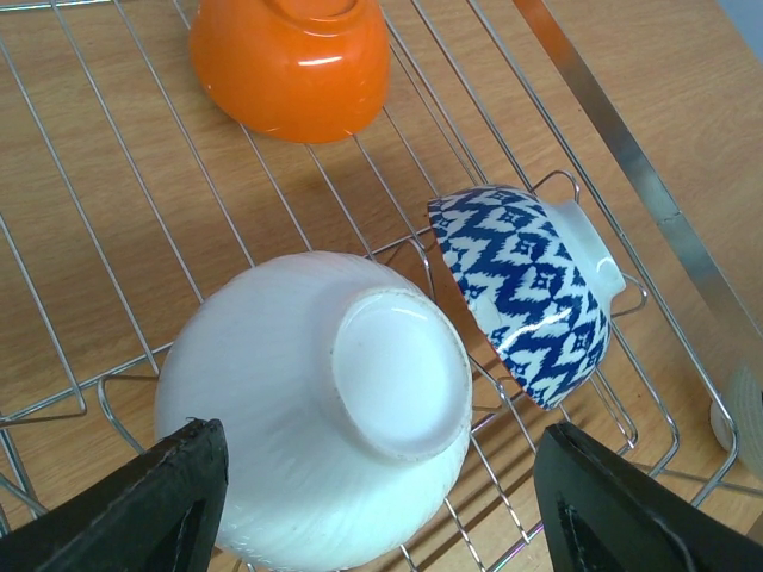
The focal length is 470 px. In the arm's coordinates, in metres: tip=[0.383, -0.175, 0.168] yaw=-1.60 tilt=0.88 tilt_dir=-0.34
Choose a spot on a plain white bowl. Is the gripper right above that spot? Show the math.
Plain white bowl: at (332, 372)
Spot straight below the gripper: (334, 451)
Gap right in the picture ≈ -0.004 m
Gap up in the picture ≈ 0.021 m
Picture right, in the arm's axes = (cos(yaw), sin(yaw)) = (cos(-1.60), sin(-1.60)) = (-0.029, -1.000)
Picture up, in the arm's axes = (-sin(yaw), cos(yaw)) = (1.000, -0.029)
Move = gap right × picture right + gap up × picture up = -0.004 × (-0.029, -1.000) + 0.021 × (1.000, -0.029) = (0.021, 0.003) m
New position = tip + move = (0.383, -0.175) + (0.021, 0.003) = (0.404, -0.172) m
Distance to move = √(0.021² + 0.003²) = 0.021 m
Lined up (within 0.02 m)? 0.021 ≥ 0.02, so no
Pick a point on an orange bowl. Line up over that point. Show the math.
Orange bowl: at (295, 68)
Spot straight below the gripper: (334, 451)
Gap right in the picture ≈ -0.015 m
Gap up in the picture ≈ 0.180 m
Picture right, in the arm's axes = (cos(yaw), sin(yaw)) = (cos(-1.60), sin(-1.60)) = (-0.029, -1.000)
Picture up, in the arm's axes = (-sin(yaw), cos(yaw)) = (1.000, -0.029)
Move = gap right × picture right + gap up × picture up = -0.015 × (-0.029, -1.000) + 0.180 × (1.000, -0.029) = (0.180, 0.010) m
New position = tip + move = (0.383, -0.175) + (0.180, 0.010) = (0.563, -0.165) m
Distance to move = √(0.180² + 0.010²) = 0.180 m
Lined up already (within 0.02 m)? 0.180 ≥ 0.02, so no
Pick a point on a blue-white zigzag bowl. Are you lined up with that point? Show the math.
Blue-white zigzag bowl: at (537, 273)
Spot straight below the gripper: (334, 451)
Gap right in the picture ≈ 0.079 m
Gap up in the picture ≈ 0.066 m
Picture right, in the arm's axes = (cos(yaw), sin(yaw)) = (cos(-1.60), sin(-1.60)) = (-0.029, -1.000)
Picture up, in the arm's axes = (-sin(yaw), cos(yaw)) = (1.000, -0.029)
Move = gap right × picture right + gap up × picture up = 0.079 × (-0.029, -1.000) + 0.066 × (1.000, -0.029) = (0.064, -0.081) m
New position = tip + move = (0.383, -0.175) + (0.064, -0.081) = (0.447, -0.256) m
Distance to move = √(0.064² + (-0.081)²) = 0.103 m
Lined up (within 0.02 m)? 0.103 ≥ 0.02, so no
